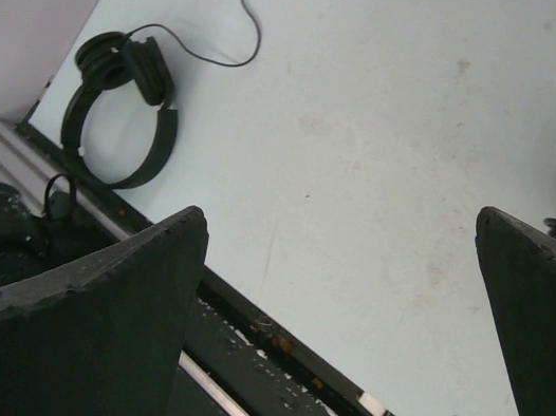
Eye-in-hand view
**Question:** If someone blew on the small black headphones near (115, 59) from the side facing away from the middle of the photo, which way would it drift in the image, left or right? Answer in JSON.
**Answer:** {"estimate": "right"}

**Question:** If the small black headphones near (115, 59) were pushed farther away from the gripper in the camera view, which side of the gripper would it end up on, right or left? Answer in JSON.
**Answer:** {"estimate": "left"}

